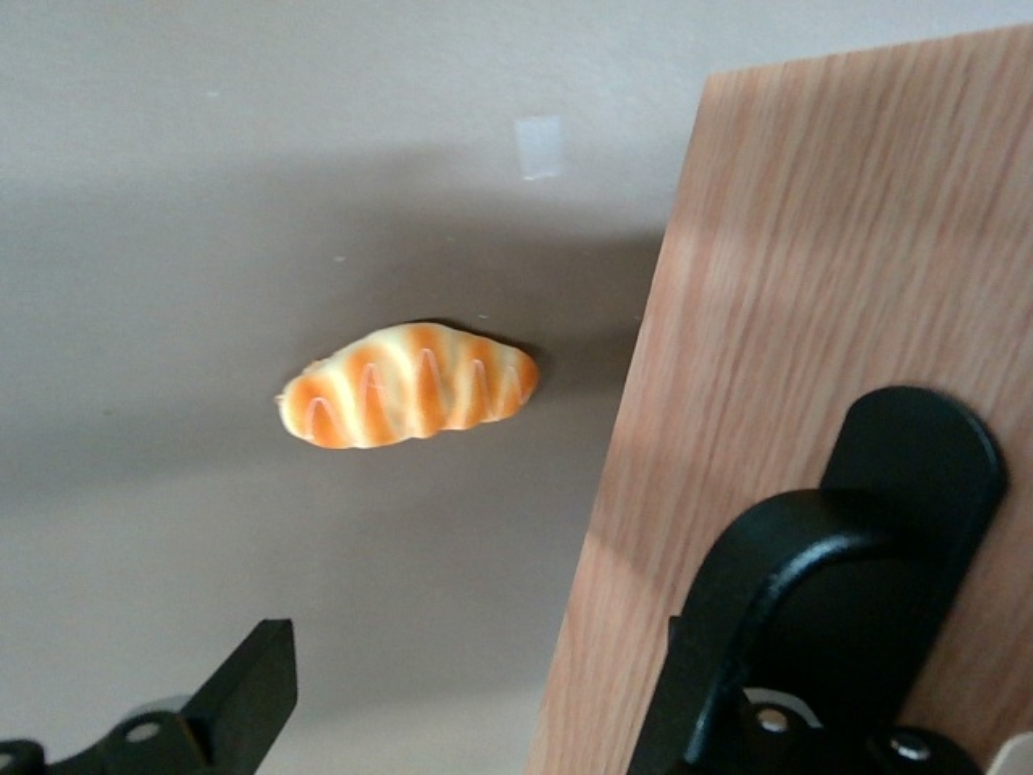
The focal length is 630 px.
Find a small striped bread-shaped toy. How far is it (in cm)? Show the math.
Pixel: (414, 380)
Opposite edges: (280, 406), (530, 358)
Size in the image = sqrt((530 - 280)^2 + (406 - 358)^2) = 255 px
Physical size: about 13.4 cm
Depth = focal length * physical size / size in the image = 630 * 13.4 / 255 = 33.1 cm
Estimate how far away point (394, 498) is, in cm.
37.6
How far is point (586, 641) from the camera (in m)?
0.204
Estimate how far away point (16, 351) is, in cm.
28.9
